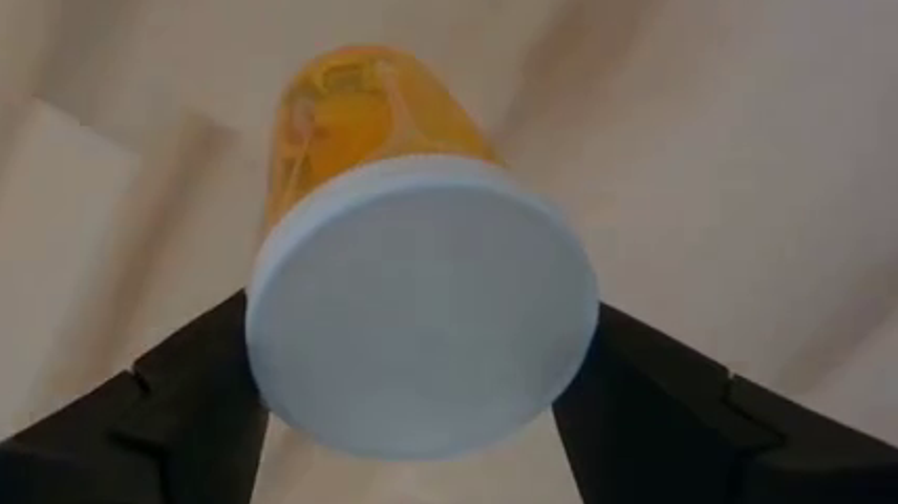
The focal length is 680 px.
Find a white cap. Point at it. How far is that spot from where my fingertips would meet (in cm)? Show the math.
Where the fingertips would meet: pixel (415, 326), depth ≈ 11.0 cm
White cap: pixel (424, 305), depth ≈ 8.3 cm
Forward = object depth − fingertip depth = 8.3 − 11.0 = -2.7 cm
Right of the fingertips ≈ -0.1 cm
Down from the fingertips ≈ -0.7 cm
Distance = √(forward² + right² + down²) = √((-2.7)² + (-0.1)² + (-0.7)²) = 2.8 cm
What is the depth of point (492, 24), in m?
0.196
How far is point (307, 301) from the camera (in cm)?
8.3
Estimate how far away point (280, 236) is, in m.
0.082
